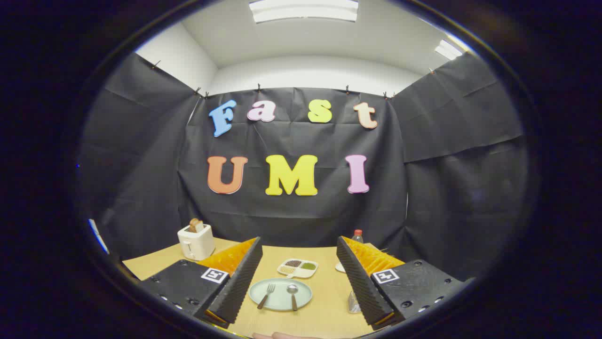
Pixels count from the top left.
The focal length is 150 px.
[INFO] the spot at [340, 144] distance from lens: 1.11 m
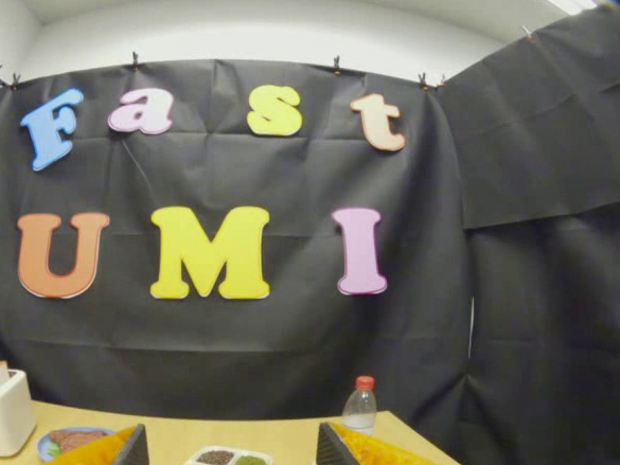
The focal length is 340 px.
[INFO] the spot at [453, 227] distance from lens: 1.16 m
